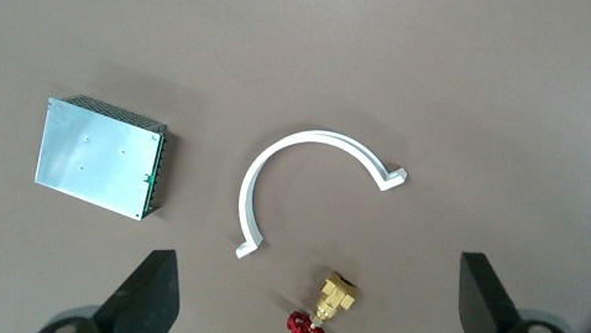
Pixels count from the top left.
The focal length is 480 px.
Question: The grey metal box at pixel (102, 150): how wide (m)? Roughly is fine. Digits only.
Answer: 0.13

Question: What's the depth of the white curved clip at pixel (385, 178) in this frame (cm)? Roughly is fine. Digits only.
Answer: 48

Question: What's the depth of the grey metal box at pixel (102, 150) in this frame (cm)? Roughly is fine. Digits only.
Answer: 50

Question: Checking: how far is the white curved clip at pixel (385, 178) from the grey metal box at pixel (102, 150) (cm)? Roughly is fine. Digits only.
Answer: 30

